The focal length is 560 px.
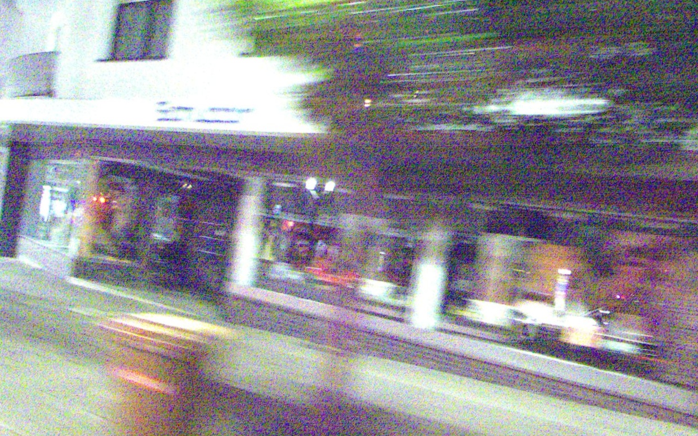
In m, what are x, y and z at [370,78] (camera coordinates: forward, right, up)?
(1.88, 0.07, 0.44)

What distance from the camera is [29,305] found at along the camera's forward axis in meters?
8.45

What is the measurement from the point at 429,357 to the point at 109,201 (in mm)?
8311

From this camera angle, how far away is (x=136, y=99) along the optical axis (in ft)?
31.0

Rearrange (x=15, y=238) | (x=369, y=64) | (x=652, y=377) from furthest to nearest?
(x=15, y=238) → (x=652, y=377) → (x=369, y=64)

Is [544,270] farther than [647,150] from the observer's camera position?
Yes

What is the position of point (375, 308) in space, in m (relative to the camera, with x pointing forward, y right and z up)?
(8.10, 0.40, -1.28)

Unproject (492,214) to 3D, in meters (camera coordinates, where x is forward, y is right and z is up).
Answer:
(2.61, 0.66, 0.01)

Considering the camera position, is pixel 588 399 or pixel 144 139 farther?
pixel 144 139

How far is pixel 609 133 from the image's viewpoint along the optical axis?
1.87 meters

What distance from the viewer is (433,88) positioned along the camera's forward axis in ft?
5.38

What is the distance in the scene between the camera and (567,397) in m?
6.56

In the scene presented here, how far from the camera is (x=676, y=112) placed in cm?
188

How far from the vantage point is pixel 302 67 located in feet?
6.92

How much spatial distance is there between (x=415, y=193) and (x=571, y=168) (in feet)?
2.00

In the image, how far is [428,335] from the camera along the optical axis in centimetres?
760

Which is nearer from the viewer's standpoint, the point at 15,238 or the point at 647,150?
the point at 647,150

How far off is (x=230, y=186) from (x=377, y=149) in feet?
37.3

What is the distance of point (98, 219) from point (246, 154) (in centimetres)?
467

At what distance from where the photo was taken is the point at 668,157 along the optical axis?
182 cm

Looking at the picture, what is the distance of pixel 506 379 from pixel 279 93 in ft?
18.2

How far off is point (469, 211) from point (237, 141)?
7.30 metres

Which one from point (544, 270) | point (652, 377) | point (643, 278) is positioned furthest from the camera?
point (544, 270)
